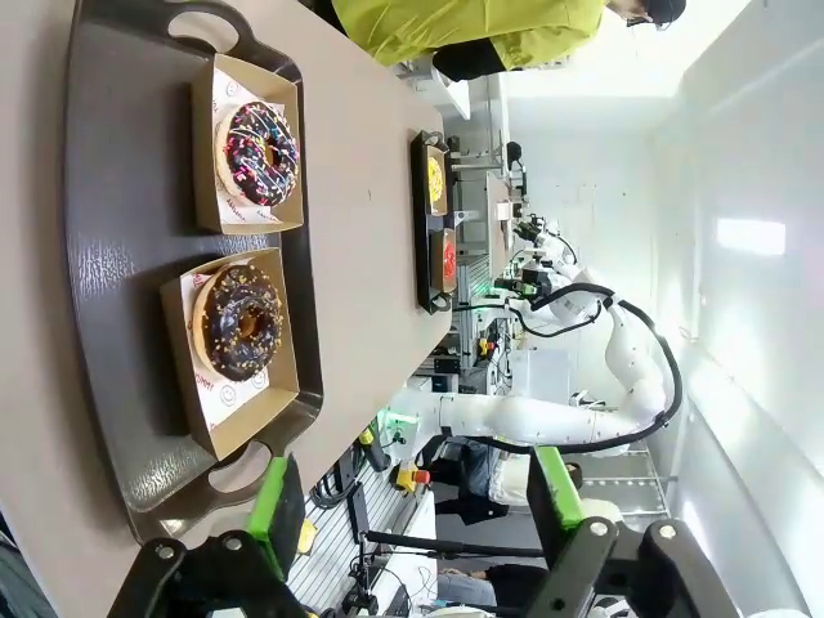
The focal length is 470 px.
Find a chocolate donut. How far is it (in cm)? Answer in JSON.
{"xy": [236, 321], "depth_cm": 34.7}
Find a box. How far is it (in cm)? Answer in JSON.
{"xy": [229, 83], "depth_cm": 34.3}
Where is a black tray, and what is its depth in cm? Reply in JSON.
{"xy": [133, 234], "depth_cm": 28.2}
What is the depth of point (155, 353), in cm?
30.6
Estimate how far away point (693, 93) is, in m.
3.176
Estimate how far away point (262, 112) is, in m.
0.359
